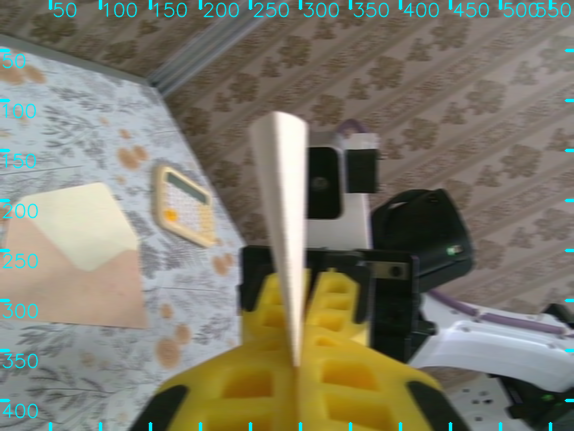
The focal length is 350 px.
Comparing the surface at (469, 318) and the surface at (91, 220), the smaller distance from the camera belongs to the surface at (469, 318).
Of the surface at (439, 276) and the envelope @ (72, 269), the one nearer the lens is the surface at (439, 276).
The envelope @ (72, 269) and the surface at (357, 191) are thirty-four centimetres apart.
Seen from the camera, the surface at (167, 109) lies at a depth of eighty-three centimetres.
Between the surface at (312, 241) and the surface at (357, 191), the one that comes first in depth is the surface at (357, 191).
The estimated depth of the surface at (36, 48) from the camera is fifty-one centimetres.
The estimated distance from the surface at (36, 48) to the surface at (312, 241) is fifty-five centimetres.
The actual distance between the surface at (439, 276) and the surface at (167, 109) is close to seventy-six centimetres.
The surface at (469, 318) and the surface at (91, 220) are forty-four centimetres apart.
